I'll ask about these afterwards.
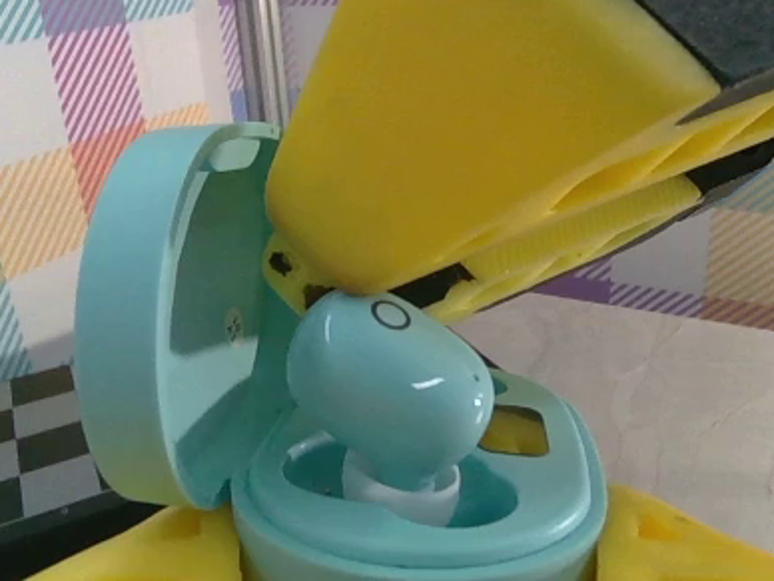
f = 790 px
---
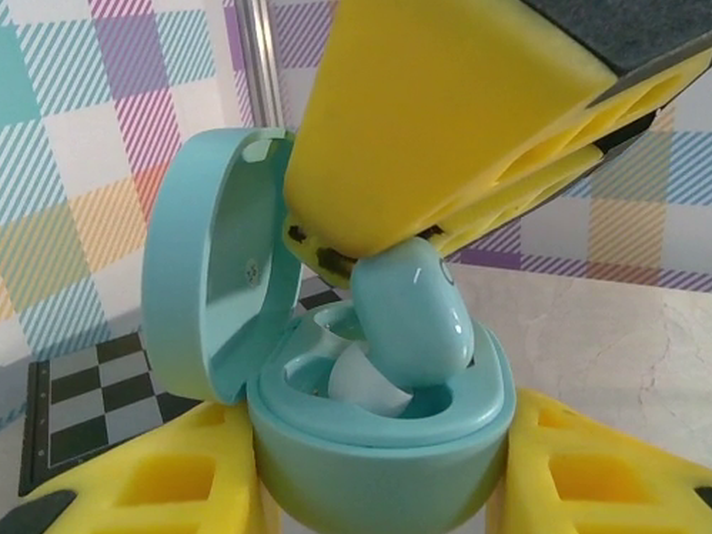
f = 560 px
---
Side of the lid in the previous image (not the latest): left.
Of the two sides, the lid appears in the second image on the left.
